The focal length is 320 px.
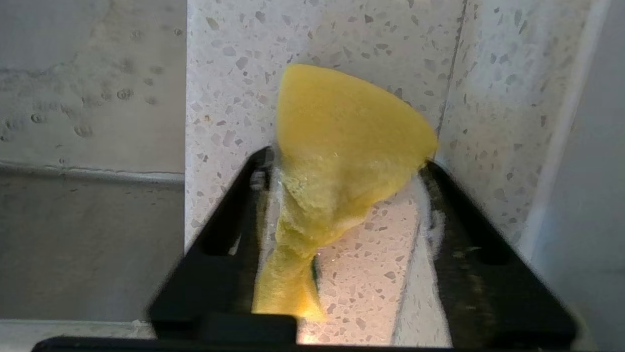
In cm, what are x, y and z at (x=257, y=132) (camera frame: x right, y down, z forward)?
(-2.6, -2.1, 15.2)

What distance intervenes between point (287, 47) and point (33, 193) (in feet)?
1.03

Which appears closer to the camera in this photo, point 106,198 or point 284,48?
point 284,48

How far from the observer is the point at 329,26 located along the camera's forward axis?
0.14m

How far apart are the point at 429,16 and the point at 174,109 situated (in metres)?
0.25

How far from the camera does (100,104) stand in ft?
0.98

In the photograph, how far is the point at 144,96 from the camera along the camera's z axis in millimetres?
303

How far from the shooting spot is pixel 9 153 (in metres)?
0.30

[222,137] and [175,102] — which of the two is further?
[175,102]

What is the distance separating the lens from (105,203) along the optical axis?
1.042ft

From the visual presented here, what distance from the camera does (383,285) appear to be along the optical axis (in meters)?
0.17

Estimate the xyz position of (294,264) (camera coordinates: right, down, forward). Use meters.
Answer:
(-0.008, 0.041, 0.148)

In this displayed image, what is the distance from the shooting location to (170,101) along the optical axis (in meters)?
0.31

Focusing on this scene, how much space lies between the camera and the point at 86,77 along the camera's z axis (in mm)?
291

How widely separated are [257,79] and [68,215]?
0.28 metres

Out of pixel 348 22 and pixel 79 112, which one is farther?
pixel 79 112

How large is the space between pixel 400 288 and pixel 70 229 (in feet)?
1.02
